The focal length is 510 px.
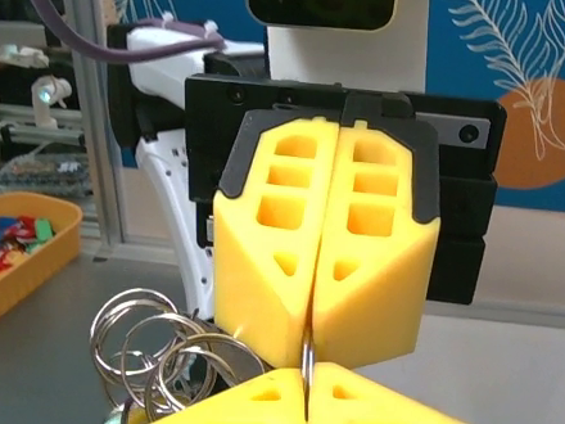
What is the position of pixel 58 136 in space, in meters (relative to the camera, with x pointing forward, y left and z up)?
(1.101, 0.482, 0.162)

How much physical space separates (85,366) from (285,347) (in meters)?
0.575

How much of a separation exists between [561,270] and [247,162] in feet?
2.605

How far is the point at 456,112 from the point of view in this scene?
6.08 inches

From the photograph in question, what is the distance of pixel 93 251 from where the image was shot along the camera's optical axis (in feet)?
2.582

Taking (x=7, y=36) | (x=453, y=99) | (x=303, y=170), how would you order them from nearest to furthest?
(x=303, y=170) → (x=453, y=99) → (x=7, y=36)

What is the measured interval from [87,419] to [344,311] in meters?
0.533

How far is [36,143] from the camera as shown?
1.119 metres

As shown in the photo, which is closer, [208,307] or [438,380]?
[208,307]

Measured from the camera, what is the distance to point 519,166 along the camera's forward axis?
0.686m

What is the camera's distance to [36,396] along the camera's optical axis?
1.832ft

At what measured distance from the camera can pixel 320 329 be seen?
9.0 cm

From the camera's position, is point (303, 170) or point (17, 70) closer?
point (303, 170)

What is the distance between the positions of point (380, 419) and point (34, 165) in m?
0.992

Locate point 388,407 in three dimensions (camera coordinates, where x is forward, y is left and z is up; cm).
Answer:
(7.4, -1.6, -2.9)

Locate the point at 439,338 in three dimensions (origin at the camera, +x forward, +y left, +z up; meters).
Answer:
(0.664, -0.210, -0.169)

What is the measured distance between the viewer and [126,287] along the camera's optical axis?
721mm

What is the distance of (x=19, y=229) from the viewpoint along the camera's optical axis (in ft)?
2.560

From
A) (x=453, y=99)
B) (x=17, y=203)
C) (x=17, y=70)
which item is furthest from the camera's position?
(x=17, y=70)

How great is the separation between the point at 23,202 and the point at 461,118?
788 millimetres

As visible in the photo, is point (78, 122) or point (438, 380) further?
point (78, 122)

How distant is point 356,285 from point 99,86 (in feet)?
2.204

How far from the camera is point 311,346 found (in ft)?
0.300
